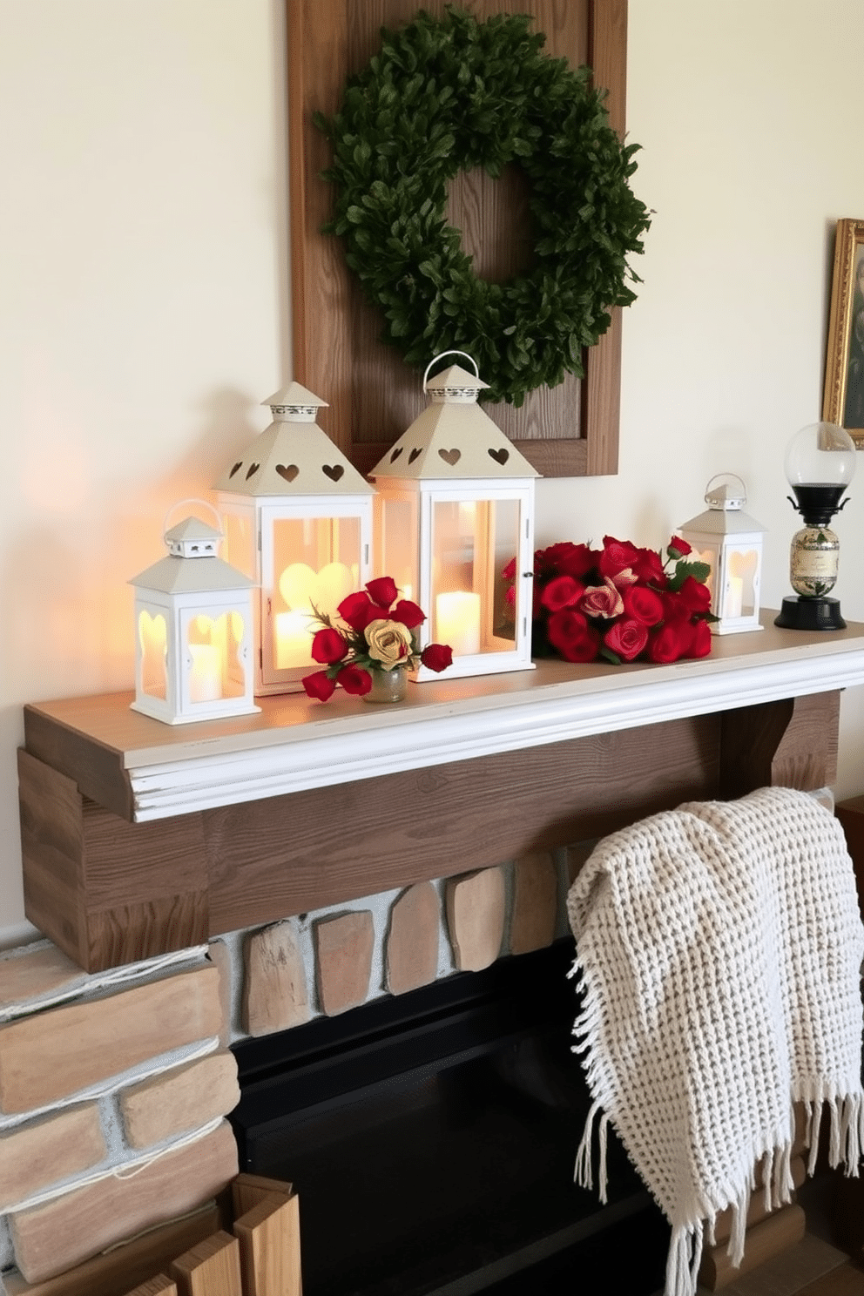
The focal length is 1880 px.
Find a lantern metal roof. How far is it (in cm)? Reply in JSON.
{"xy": [454, 437], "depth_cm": 223.2}
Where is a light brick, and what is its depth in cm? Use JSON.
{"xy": [121, 1207], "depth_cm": 207.9}
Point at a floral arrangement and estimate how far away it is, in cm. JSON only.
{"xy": [619, 603], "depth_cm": 234.4}
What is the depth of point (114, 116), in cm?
211.1
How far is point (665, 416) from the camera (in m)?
2.701
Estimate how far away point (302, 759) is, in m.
2.025
